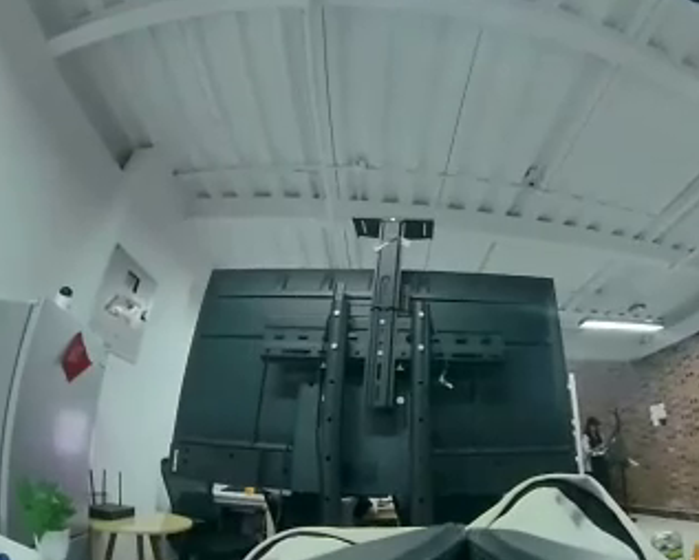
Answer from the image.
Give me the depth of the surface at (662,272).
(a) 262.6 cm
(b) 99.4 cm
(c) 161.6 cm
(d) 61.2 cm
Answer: a
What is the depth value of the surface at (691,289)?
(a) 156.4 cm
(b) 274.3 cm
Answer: b
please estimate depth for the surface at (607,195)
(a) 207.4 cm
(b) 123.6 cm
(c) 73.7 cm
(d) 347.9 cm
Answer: a
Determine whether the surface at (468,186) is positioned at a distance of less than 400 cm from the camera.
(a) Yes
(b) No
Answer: a
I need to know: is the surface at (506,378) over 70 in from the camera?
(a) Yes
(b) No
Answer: b
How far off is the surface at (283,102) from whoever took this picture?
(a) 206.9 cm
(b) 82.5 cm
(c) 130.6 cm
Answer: a
